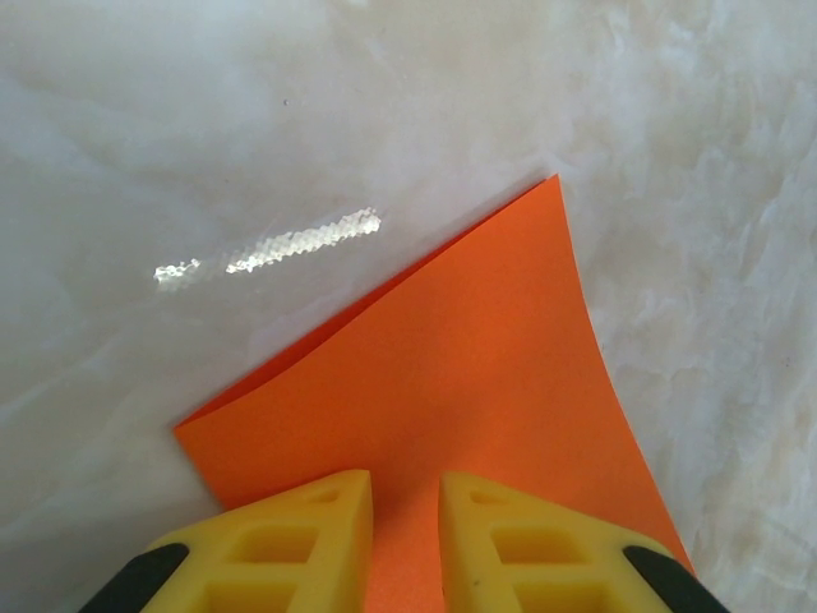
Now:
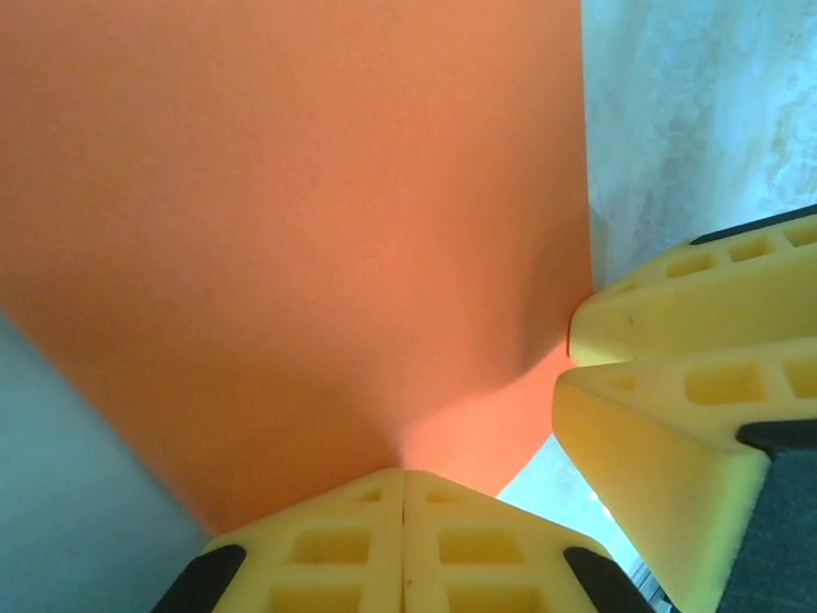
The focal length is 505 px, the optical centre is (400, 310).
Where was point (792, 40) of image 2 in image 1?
[788, 363]
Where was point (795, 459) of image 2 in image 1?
out of view
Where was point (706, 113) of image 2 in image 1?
[729, 457]
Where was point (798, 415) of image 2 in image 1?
out of view
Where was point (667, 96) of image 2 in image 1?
[696, 474]
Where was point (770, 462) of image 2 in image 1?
out of view
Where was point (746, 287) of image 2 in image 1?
out of view
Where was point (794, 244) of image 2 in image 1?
out of view
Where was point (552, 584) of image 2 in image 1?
on the gripper
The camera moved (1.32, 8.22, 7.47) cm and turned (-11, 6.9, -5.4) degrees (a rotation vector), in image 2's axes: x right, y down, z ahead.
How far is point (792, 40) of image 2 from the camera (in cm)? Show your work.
Same point in image 1: (788, 363)
Lens distortion: small
Corrected for the turn = (788, 363) rotated by (11, -6.9, 5.4) degrees = (695, 296)
Parallax in y = 296 - 40 = 256 px
Pixels from centre = 296 - 310 = -14 px
Depth = (focal length * move down - pixels from centre * move ahead) / parallax = (505 * 8.22 - (-14) * 7.47) / 256 = (4151.1 - (-104.58)) / 256 = 4255.68 / 256 = 16.6 cm
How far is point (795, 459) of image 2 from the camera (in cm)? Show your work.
Same point in image 1: out of view, so can't triangulate
Depth ≈ 5.3 cm
